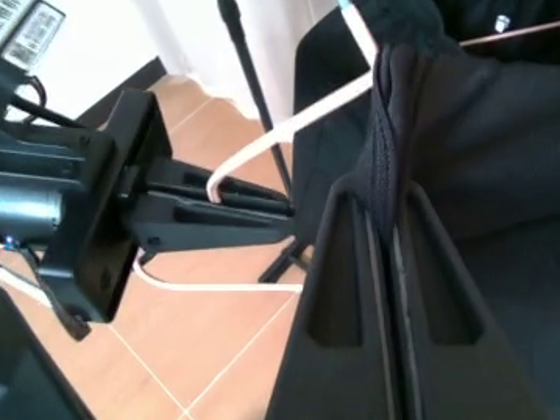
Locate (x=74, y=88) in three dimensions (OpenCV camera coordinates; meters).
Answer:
(-0.721, -0.431, 1.859)

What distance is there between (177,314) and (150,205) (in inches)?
48.23

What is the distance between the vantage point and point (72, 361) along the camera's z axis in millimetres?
1437

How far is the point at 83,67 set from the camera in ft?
6.076

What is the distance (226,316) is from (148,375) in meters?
0.248

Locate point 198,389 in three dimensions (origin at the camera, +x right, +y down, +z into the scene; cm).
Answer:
(-20.3, 45.6, 130.6)

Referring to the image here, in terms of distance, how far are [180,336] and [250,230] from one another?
121.3 cm

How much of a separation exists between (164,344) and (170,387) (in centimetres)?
12.2

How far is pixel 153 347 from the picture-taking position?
1402 millimetres

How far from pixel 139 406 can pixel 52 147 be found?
120.6 cm

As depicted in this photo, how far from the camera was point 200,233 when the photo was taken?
0.267 metres

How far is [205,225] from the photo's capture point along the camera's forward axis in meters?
0.263

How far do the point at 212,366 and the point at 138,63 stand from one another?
4.108ft

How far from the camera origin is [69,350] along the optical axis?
146.0 cm

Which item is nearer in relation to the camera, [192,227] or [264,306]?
[192,227]

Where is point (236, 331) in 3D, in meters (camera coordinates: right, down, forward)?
(-0.114, 0.325, 1.367)

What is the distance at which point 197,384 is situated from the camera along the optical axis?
1.314 m

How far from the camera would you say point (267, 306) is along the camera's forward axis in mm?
1382

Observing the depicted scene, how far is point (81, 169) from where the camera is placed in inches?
10.19

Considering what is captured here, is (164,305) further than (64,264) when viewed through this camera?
Yes
